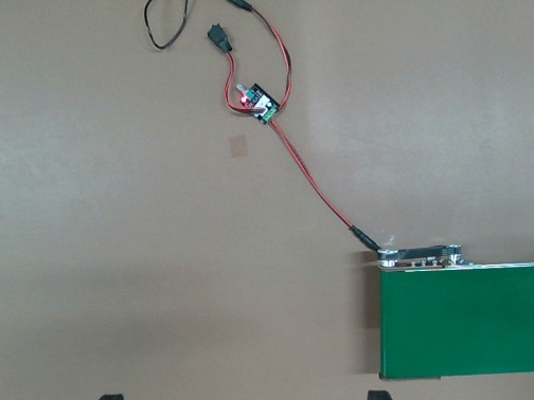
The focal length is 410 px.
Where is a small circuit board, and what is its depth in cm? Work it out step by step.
Pixel: (253, 98)
Opposite edges: (238, 85), (273, 116)
Size in the image = sqrt((273 - 238)^2 + (116 - 85)^2) = 47 px
Actual size ≈ 6.5 cm
Distance = focal length * actual size / size in the image = 410 * 6.5 / 47 = 56.7 cm
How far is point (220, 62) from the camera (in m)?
0.572
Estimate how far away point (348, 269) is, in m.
0.610
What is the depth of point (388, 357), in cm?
55.7
